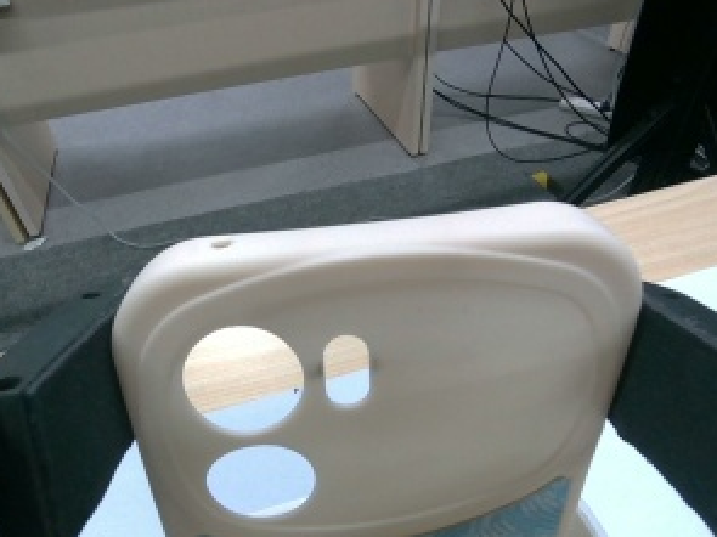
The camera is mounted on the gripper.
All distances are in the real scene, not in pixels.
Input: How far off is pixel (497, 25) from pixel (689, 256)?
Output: 1.36 m.
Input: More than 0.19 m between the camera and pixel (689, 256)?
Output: Yes.
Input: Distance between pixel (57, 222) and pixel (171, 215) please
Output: 0.35 m.
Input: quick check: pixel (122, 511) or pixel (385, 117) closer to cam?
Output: Pixel (122, 511).
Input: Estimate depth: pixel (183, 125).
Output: 1.99 m.
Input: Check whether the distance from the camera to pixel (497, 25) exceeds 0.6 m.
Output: Yes.
